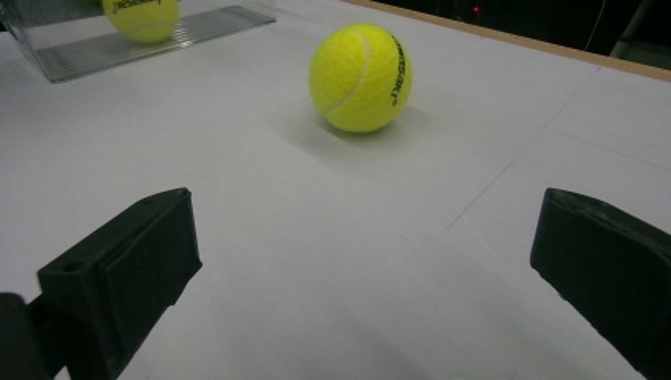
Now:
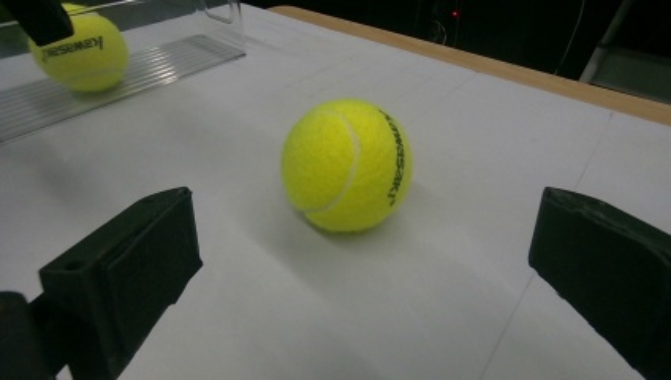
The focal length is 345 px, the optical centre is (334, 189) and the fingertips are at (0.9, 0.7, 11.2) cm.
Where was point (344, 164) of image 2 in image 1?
[357, 65]
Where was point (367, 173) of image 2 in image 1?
[376, 72]
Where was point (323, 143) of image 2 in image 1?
[343, 49]
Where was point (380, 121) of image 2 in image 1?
[387, 36]
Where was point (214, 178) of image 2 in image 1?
[251, 102]
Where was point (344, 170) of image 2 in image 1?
[357, 69]
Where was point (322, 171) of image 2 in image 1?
[340, 71]
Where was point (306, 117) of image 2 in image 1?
[330, 35]
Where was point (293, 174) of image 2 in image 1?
[318, 77]
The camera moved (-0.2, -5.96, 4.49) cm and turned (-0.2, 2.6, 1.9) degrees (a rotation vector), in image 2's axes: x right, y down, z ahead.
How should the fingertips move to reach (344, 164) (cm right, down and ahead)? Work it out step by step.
In image 1: (357, 65)
Lens distortion: small
With the camera's turn undone = (357, 65) rotated by (0.2, -2.6, -1.9) degrees = (337, 63)
Disparity in y = 63 - 164 = -101 px
Pixels from centre = 63 - 189 = -126 px
Depth = (focal length * move down - pixels from centre * move ahead) / disparity = (345 * (-5.96) - (-126) * 4.49) / (-101) = (-2056.2 - (-565.74)) / (-101) = -1490.46 / (-101) = 14.8 cm
Right of the camera = (x - centre x) * depth / focal length = (344 - 334) * 14.8 / 345 = 0.4 cm
Down from the camera = (y - centre y) * depth / focal length = (164 - 189) * 14.8 / 345 = -1.1 cm
From the fingertips = (right, down, depth) - fingertips = (0.4, -1.1, 14.8) - (0.9, 0.7, 11.2) = (-0.5, -1.8, 3.6) cm
Would closing now pinch that exact spot? no
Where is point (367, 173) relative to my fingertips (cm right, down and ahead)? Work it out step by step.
In image 1: (376, 72)
Lens distortion: small
With the camera's turn undone = (376, 72) rotated by (0.2, -2.6, -1.9) degrees = (356, 70)
Disparity in y = 70 - 173 = -103 px
Pixels from centre = 70 - 189 = -119 px
Depth = (focal length * move down - pixels from centre * move ahead) / disparity = (345 * (-5.96) - (-119) * 4.49) / (-103) = (-2056.2 - (-534.31)) / (-103) = -1521.89 / (-103) = 14.8 cm
Right of the camera = (x - centre x) * depth / focal length = (367 - 334) * 14.8 / 345 = 1.4 cm
Down from the camera = (y - centre y) * depth / focal length = (173 - 189) * 14.8 / 345 = -0.7 cm
From the fingertips = (right, down, depth) - fingertips = (1.4, -0.7, 14.8) - (0.9, 0.7, 11.2) = (0.5, -1.4, 3.6) cm
Would closing now pinch that exact spot? no
